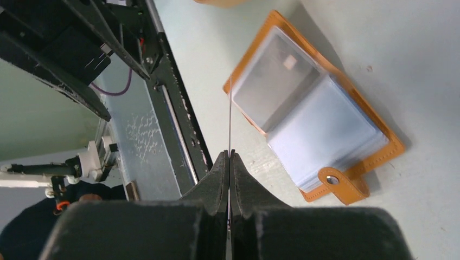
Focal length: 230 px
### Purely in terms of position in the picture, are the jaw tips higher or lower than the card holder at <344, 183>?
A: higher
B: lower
A

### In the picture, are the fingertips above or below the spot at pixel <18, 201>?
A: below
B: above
B

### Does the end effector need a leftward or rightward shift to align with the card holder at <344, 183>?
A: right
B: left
A

